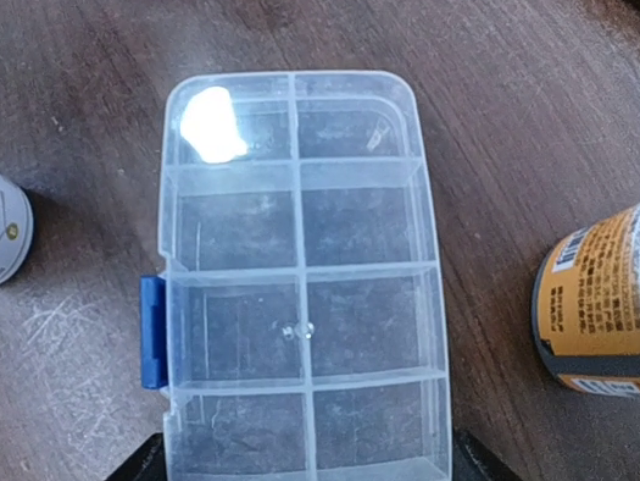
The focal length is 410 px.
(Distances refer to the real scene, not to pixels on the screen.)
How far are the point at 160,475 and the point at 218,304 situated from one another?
4.4 cm

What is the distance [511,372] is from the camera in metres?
0.109

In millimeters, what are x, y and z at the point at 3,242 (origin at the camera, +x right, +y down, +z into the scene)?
(-83, 1, 87)

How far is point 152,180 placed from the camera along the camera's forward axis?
0.111 meters

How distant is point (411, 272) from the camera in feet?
0.306

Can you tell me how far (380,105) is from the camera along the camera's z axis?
10.5 cm

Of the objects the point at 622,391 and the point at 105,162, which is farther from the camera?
the point at 105,162

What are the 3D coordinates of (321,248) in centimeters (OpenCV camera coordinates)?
(0.0, 0.2, 9.8)

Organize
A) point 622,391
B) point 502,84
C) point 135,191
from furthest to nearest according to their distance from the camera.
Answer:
point 502,84 → point 135,191 → point 622,391

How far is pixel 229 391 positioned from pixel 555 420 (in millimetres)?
99

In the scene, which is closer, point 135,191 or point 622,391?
point 622,391

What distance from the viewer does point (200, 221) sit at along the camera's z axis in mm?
95

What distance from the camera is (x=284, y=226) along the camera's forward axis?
0.096 metres

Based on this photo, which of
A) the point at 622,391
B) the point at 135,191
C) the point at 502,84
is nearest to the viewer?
the point at 622,391

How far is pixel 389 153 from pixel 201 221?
0.050 meters

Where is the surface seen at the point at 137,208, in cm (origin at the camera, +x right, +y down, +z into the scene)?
(-5.1, -0.9, 10.9)

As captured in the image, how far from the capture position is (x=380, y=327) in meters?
0.093

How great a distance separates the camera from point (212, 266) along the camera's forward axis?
0.093 metres

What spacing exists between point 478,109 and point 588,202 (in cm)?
5.1

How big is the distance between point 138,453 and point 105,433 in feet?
0.077

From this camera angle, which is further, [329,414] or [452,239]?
[452,239]

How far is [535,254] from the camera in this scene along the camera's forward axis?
0.386 feet

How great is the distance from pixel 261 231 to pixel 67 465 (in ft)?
0.288
